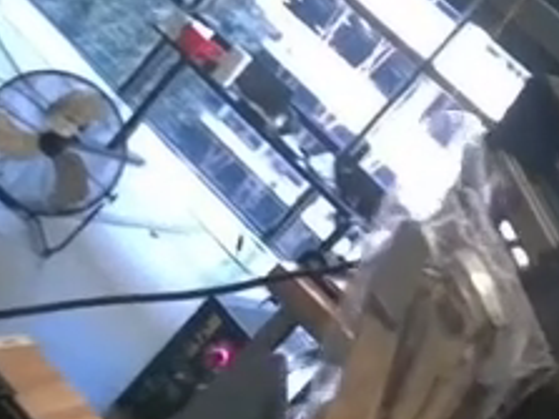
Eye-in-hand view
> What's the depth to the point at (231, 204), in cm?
It's 441.9 centimetres away.
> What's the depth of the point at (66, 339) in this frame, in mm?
Somewhere near 2714 millimetres.
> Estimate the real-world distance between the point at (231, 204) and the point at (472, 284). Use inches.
Looks like 170.7 inches.
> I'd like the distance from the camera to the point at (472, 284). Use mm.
Close to 90 millimetres.
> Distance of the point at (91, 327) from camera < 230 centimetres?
No.
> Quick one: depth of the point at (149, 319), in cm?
Maybe 327.2 centimetres.
